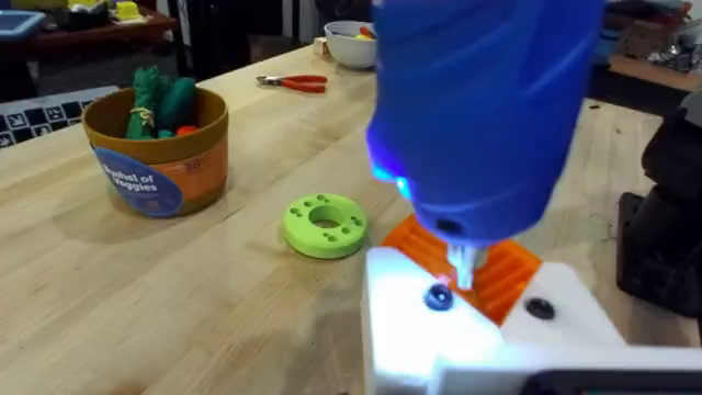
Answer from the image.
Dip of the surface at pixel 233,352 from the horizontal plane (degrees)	0
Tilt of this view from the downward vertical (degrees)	54
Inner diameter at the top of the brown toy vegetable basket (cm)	12.5
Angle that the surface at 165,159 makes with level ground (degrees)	87
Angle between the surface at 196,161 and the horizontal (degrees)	85
